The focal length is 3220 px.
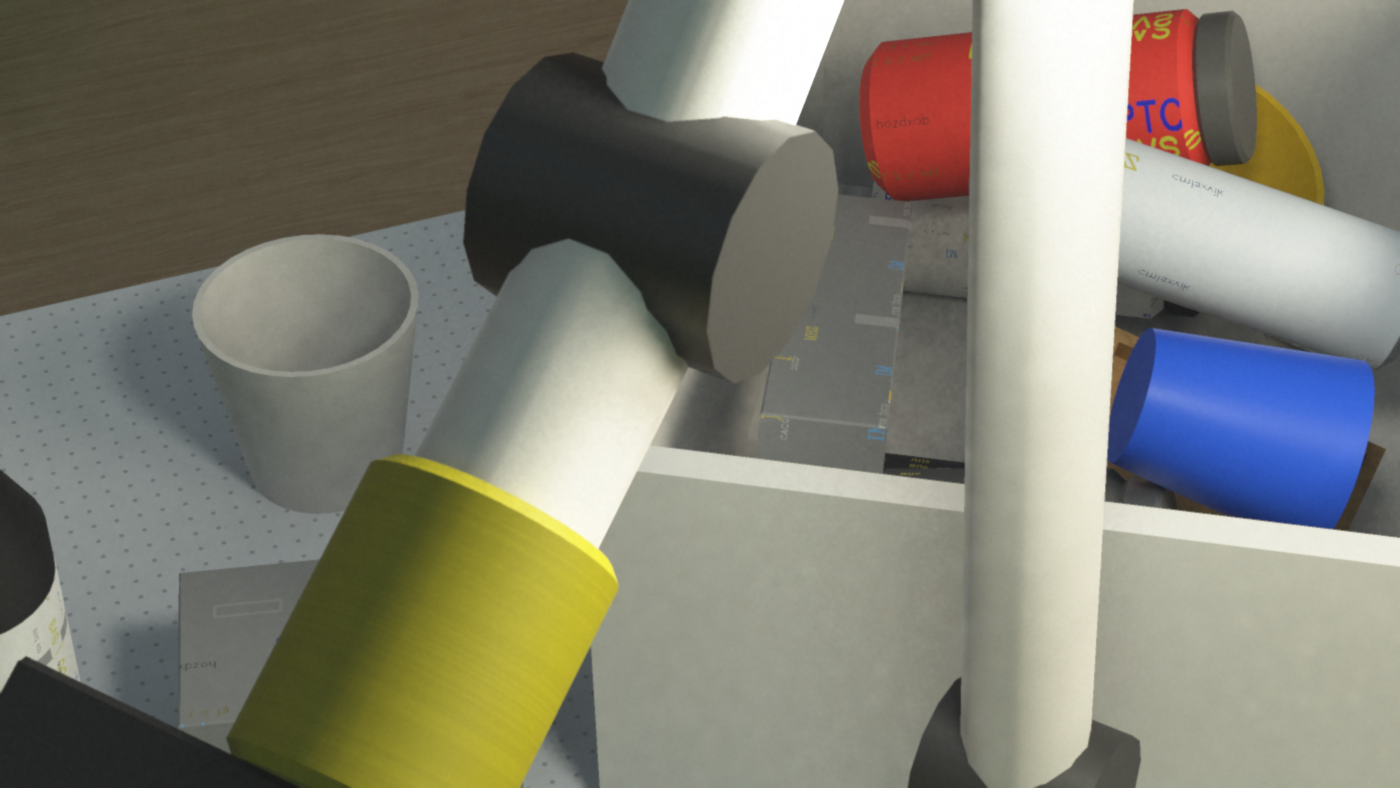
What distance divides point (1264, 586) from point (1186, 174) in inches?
8.46

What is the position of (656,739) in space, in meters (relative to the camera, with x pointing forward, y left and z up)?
(1.154, 0.016, -0.124)

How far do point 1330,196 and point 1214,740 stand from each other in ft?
1.283

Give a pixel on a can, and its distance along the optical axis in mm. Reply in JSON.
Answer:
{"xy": [1259, 257], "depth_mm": 1199}

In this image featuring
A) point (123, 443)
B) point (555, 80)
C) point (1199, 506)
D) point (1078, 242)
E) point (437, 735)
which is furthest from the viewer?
point (123, 443)

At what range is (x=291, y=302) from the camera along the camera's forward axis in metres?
1.323

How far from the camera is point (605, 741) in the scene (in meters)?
1.161

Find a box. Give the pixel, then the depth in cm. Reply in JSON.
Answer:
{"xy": [842, 347], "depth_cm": 116.6}

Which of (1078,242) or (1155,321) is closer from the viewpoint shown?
(1078,242)

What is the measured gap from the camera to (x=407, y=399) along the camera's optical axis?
1.305 meters

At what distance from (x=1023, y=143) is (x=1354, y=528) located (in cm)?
49.6

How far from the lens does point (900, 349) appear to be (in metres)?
1.375

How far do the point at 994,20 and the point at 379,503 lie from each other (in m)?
0.263

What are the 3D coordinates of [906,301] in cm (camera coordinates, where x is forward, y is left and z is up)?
(140.0, -9.0, 4.0)

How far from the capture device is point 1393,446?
1.321 m

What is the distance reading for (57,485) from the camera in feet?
4.350

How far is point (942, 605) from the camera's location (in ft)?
3.548

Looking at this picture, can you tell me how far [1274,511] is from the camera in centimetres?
111.0

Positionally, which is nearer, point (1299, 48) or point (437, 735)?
point (437, 735)
